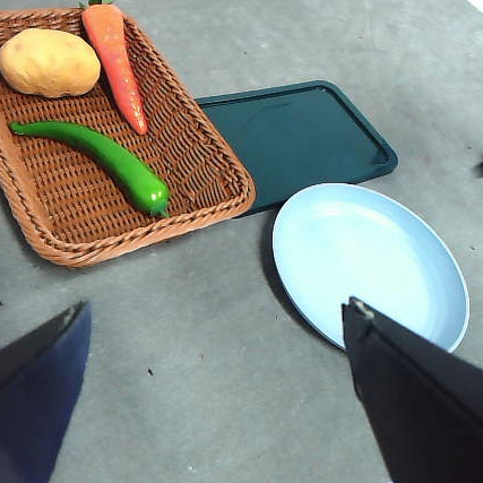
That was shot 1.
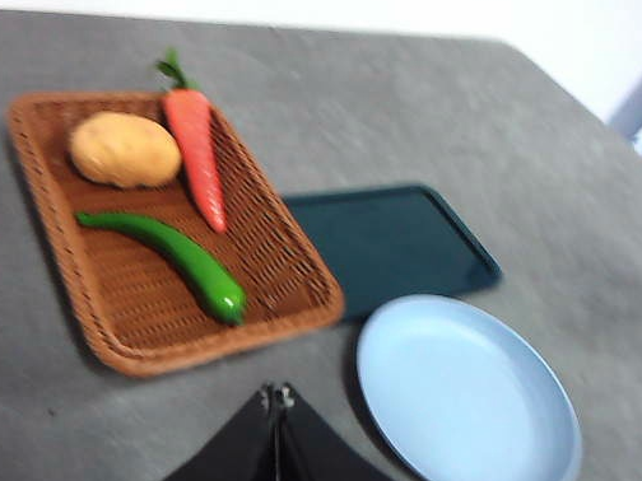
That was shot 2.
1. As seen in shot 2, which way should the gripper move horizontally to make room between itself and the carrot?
right
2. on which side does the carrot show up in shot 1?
left
